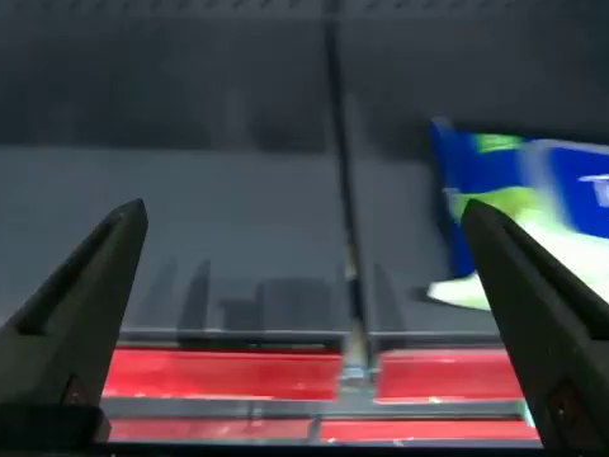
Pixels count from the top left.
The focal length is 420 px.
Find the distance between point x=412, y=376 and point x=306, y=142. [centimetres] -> Roughly 17.5 cm.
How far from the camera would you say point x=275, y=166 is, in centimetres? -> Roughly 30.1 cm.
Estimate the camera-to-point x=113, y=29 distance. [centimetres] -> Roughly 36.6 cm.
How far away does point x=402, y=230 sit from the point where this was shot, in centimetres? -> Roughly 28.1 cm.
